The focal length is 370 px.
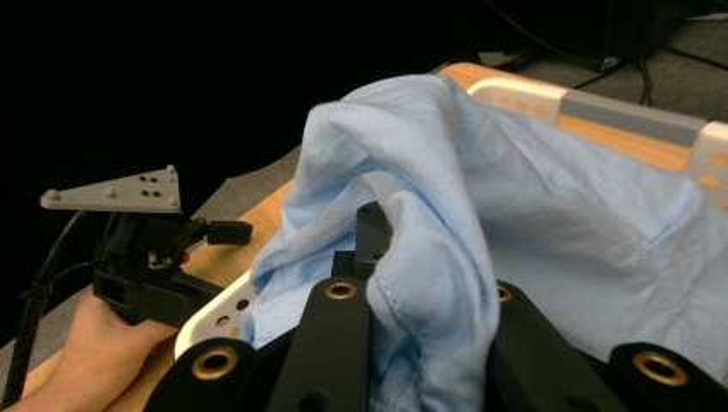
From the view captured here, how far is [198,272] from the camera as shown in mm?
358

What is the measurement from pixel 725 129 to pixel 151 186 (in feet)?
1.12

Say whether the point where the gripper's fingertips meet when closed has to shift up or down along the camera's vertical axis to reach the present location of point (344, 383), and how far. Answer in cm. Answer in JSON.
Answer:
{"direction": "down", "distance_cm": 1.6}

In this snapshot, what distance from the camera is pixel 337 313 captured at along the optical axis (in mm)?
68

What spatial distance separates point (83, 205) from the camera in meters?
0.21

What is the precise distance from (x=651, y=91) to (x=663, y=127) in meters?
1.25

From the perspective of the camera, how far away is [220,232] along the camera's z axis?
1.127 feet

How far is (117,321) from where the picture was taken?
0.905ft

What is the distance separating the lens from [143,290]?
24.7 centimetres

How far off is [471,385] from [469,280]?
1.8cm

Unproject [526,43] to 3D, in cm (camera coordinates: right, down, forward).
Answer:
(57.2, -57.1, 129.1)

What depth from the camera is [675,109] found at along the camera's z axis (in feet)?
3.60

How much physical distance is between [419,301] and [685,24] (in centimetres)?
184.1

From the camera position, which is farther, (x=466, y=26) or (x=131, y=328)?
(x=466, y=26)

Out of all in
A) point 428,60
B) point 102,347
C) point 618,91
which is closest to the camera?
point 102,347

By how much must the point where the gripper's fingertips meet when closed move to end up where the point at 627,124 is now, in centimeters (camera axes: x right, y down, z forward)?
(15.4, -5.9, 11.4)

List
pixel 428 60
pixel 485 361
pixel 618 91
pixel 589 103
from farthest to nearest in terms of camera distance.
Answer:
pixel 428 60, pixel 618 91, pixel 589 103, pixel 485 361

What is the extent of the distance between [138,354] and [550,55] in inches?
62.82

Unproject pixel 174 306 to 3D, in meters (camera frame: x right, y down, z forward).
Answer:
(-0.127, 0.067, 0.250)

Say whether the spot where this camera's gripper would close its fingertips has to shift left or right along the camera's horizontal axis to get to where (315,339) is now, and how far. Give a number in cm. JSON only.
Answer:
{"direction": "left", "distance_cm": 1.7}

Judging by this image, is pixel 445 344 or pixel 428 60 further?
pixel 428 60

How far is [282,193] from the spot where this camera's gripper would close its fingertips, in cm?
30.7

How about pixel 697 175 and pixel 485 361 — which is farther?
pixel 697 175

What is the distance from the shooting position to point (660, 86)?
1.17 metres

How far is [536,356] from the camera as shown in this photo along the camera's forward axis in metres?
0.06

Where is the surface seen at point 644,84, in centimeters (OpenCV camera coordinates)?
(90.9, -39.4, 119.0)
